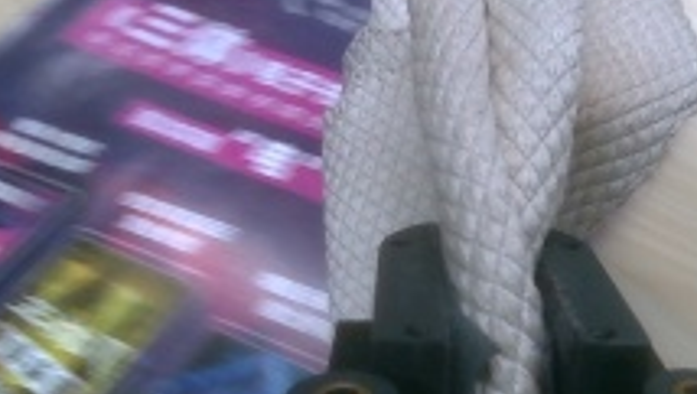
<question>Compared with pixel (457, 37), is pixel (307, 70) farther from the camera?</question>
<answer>Yes.</answer>
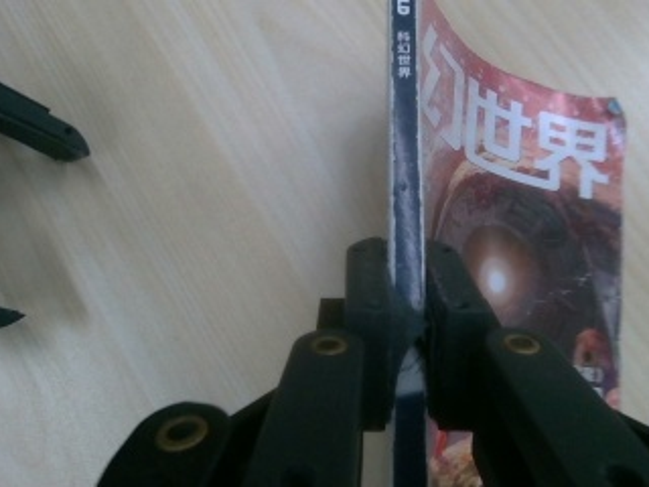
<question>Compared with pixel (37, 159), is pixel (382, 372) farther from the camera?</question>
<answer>No.</answer>
